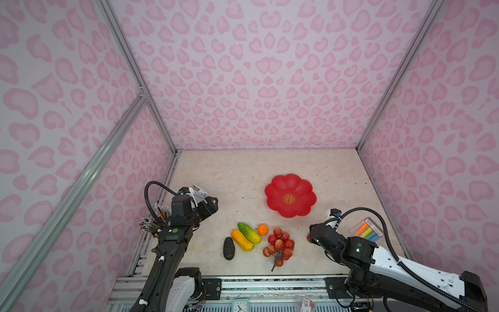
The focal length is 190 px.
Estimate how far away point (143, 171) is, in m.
0.973
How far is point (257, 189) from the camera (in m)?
1.047
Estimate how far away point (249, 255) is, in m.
0.832
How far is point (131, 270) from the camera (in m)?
0.840
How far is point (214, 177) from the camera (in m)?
1.105
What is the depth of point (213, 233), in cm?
89.5
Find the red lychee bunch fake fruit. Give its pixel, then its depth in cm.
(280, 246), 76.6 cm
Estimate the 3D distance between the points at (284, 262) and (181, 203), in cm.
49.0
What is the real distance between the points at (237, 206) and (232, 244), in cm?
20.0
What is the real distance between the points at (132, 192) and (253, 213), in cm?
56.4
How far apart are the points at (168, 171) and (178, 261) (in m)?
0.765
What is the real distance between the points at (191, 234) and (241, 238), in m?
0.290
